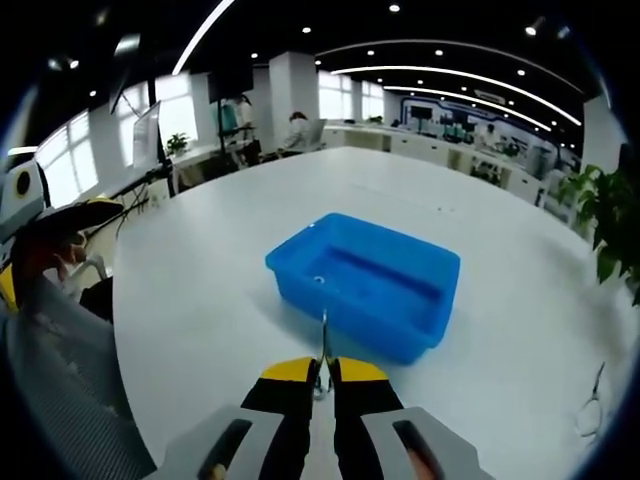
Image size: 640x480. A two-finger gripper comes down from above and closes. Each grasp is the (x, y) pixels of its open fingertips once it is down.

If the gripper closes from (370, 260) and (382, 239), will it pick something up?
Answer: Yes

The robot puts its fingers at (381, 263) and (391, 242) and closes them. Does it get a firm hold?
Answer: Yes

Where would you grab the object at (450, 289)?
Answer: [[417, 306], [460, 325]]

